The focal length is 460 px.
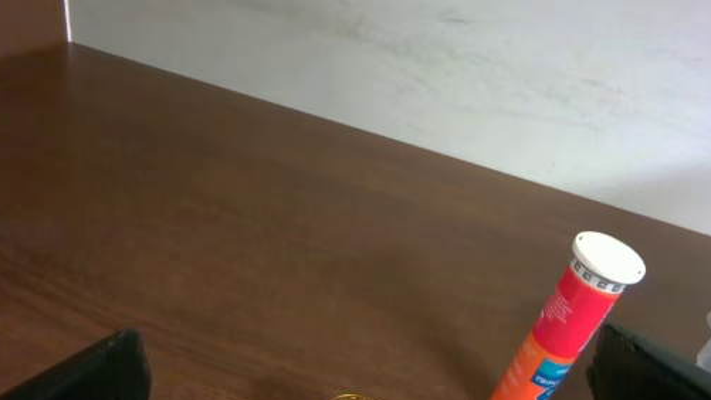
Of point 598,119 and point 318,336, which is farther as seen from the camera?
point 598,119

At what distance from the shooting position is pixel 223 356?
0.289 m

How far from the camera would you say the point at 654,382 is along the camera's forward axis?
2.90 inches

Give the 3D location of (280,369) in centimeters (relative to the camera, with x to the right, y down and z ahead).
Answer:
(-4.6, 10.5, 28.9)

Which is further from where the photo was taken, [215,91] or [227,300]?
[215,91]

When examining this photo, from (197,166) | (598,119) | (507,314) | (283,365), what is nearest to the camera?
(283,365)

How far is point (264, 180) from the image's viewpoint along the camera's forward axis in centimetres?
47.2

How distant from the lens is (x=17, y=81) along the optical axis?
0.548 m

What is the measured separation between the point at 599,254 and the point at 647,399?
5.90 inches

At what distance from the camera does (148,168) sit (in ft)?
1.476

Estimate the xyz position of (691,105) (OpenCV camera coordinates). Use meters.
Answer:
(0.396, -0.111, 0.518)

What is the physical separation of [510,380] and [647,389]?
20.6 cm

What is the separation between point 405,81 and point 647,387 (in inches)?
21.51

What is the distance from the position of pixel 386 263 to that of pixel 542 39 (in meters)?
0.335

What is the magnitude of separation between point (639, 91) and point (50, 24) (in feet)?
2.566

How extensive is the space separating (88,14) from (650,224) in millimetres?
816

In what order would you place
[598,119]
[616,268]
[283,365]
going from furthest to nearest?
[598,119]
[283,365]
[616,268]

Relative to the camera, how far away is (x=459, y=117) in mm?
593

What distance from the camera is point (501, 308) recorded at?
379 mm

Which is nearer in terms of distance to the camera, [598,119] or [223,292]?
[223,292]

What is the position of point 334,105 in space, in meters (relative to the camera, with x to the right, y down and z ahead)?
(-0.029, -0.129, 0.628)

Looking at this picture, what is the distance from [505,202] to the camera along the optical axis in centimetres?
54.2

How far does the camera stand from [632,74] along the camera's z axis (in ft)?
1.703
